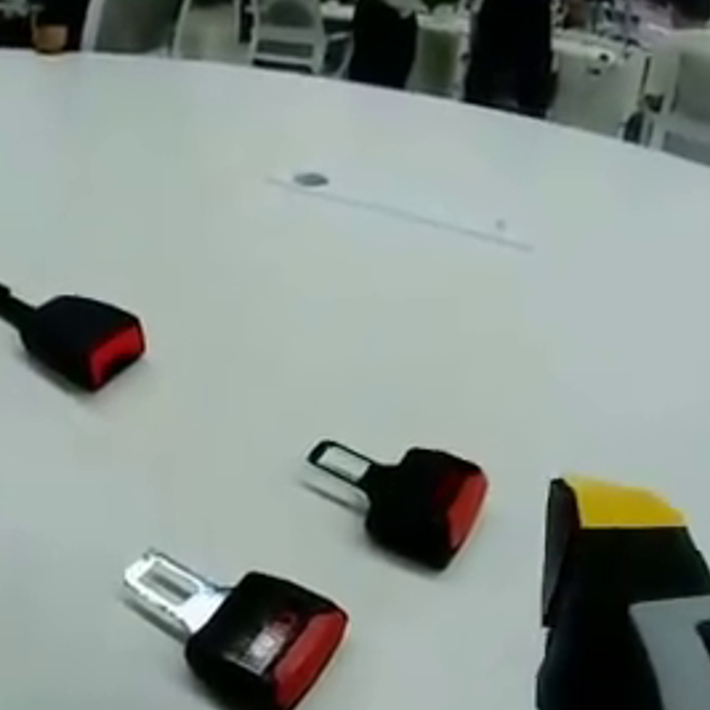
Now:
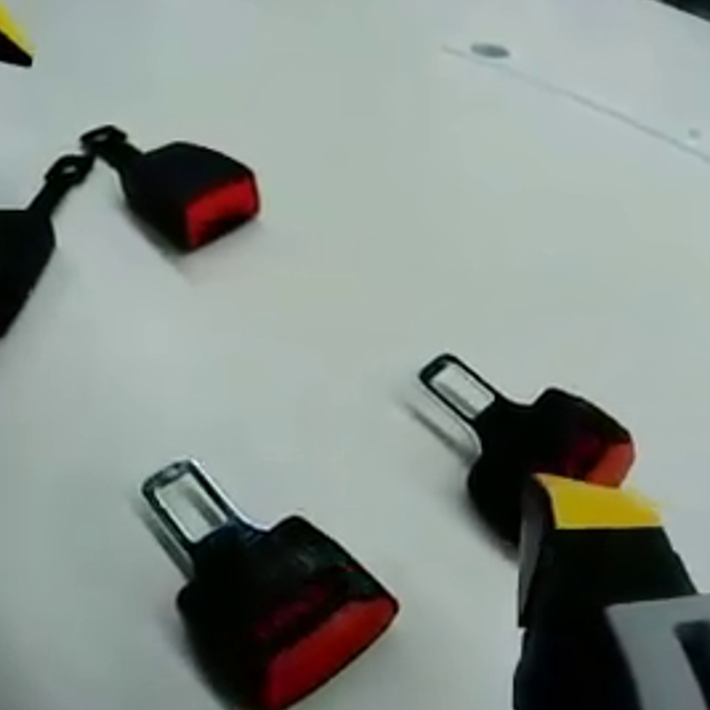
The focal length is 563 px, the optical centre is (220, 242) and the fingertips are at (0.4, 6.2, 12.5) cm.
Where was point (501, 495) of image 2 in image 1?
[402, 532]
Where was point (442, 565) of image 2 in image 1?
[365, 591]
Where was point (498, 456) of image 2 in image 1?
[382, 506]
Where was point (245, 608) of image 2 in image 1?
[239, 640]
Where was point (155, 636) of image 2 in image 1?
[171, 687]
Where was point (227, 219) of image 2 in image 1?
[121, 359]
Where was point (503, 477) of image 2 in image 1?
[394, 520]
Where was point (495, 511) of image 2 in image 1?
[403, 544]
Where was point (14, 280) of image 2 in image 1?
out of view
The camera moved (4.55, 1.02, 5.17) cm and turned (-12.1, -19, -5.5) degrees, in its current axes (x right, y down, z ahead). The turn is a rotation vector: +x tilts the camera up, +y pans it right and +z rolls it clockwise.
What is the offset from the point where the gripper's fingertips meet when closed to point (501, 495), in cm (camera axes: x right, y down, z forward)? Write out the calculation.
Same point in image 1: (402, 532)
Lens distortion: too large to triangulate
Depth by eye: about 15.1 cm
Right of the camera: about 9.0 cm
Down from the camera: about 8.1 cm
From the fingertips = (right, down, depth) - fingertips = (9.0, 8.1, 15.1) - (0.4, 6.2, 12.5) = (8.6, 1.9, 2.6) cm
Between the fingers? no
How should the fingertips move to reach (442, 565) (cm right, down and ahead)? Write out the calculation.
Same point in image 1: (365, 591)
Lens distortion: too large to triangulate
Depth by eye: about 14.7 cm
Right of the camera: about 7.1 cm
Down from the camera: about 10.2 cm
From the fingertips = (right, down, depth) - fingertips = (7.1, 10.2, 14.7) - (0.4, 6.2, 12.5) = (6.7, 4.0, 2.2) cm
Between the fingers? no
